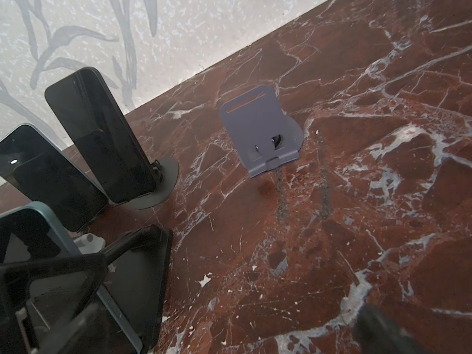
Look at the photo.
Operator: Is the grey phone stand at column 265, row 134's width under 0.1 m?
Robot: Yes.
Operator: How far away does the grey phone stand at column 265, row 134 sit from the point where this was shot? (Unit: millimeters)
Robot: I'd say 275 mm.
